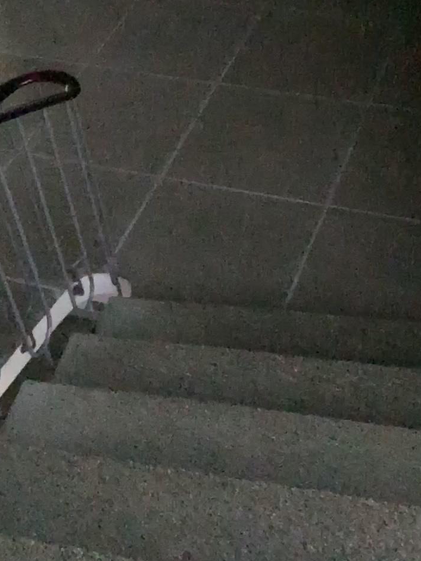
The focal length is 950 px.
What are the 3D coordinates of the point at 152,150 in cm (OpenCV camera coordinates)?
(-25, -56, 407)

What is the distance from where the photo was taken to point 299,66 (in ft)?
14.4

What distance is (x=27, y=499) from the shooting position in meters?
2.25

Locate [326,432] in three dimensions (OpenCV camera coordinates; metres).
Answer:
(0.30, 0.39, 2.54)

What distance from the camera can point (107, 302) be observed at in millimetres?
3412

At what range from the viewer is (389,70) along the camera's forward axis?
14.0 ft

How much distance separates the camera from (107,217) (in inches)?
150

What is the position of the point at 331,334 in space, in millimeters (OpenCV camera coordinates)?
(390, 171, 3092)

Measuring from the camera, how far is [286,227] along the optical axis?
12.1 feet

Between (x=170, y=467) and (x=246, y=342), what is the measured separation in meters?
0.77

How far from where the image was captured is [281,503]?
2.22 meters

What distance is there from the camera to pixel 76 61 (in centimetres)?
458

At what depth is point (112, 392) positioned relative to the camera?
2.80 metres
